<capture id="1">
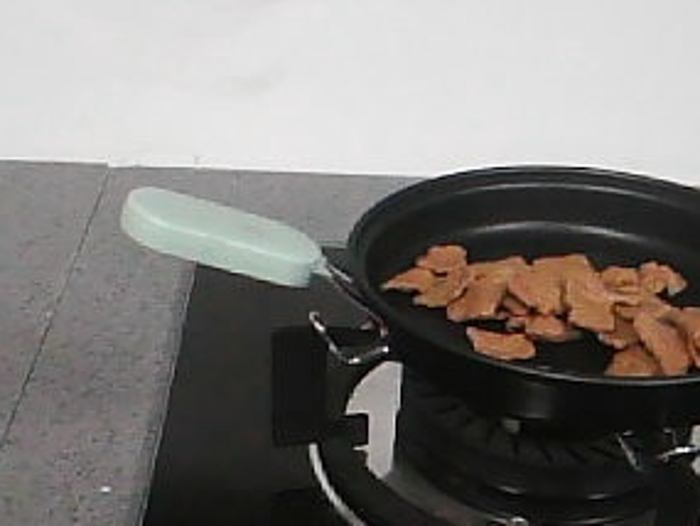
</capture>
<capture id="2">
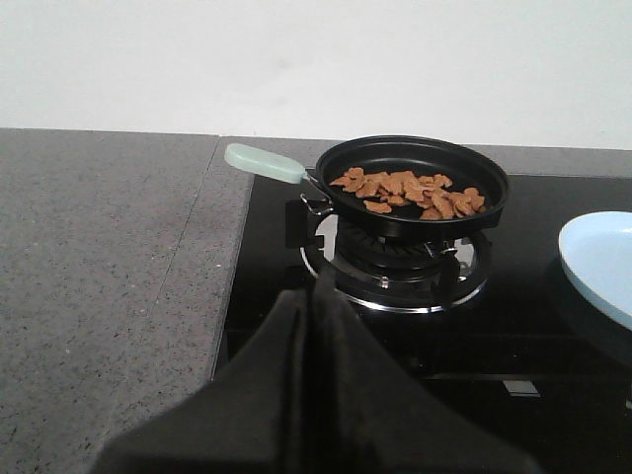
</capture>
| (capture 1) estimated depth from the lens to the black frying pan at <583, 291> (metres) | 0.432 |
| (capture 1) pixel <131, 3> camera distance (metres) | 0.656 |
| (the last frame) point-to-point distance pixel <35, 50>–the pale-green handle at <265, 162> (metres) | 0.436 |
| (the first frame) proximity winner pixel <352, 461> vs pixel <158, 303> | pixel <352, 461> |
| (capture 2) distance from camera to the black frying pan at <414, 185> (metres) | 0.430 |
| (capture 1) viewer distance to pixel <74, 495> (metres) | 0.439 |
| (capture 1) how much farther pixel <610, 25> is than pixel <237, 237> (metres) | 0.289 |
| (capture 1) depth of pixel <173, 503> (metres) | 0.434 |
